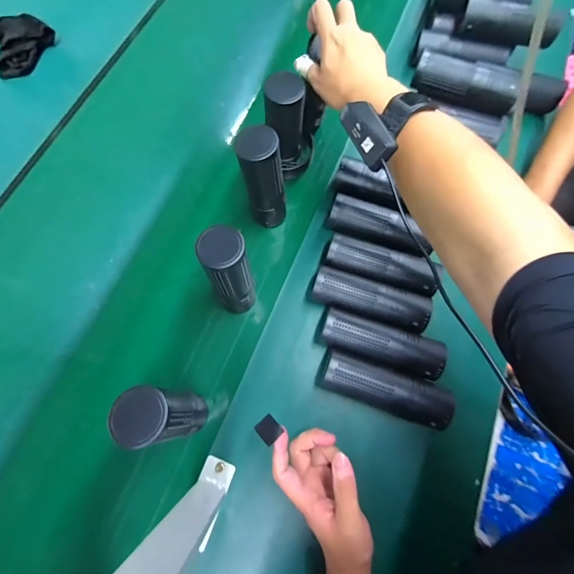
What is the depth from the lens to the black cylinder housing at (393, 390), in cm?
41.1
